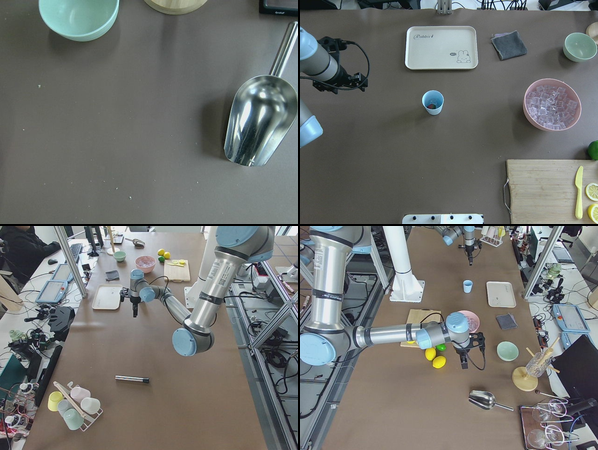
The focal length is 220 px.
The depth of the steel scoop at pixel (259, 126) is three hundred thirty-nine millimetres.
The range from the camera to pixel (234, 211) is three hundred forty-five millimetres.
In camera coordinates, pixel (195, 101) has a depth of three hundred seventy-six millimetres.
